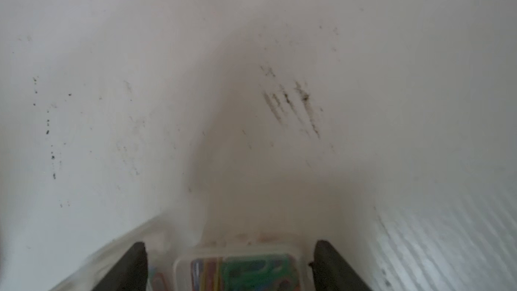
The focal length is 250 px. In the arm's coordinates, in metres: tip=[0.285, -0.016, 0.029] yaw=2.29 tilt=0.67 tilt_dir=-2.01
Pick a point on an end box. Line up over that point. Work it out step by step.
End box: at (240, 283)
Spot straight below the gripper: (242, 241)
Offset right in the picture: about 0.003 m
Offset up in the picture: about -0.010 m
Picture right, in the arm's axes = (cos(yaw), sin(yaw)) = (cos(2.29), sin(2.29)) = (-0.659, 0.752)
Picture up, in the arm's axes = (-sin(yaw), cos(yaw)) = (-0.752, -0.659)
Move = offset right * picture right + offset up * picture up = 0.003 * (-0.659, 0.752) + (-0.010) * (-0.752, -0.659) = (0.006, 0.009) m
Goal = tip + move = (0.285, -0.016) + (0.006, 0.009) = (0.291, -0.007) m
Distance to move = sqrt(0.006^2 + 0.009^2) = 0.011 m
Already lined up (within 0.02 m)? 0.011 < 0.02, so yes
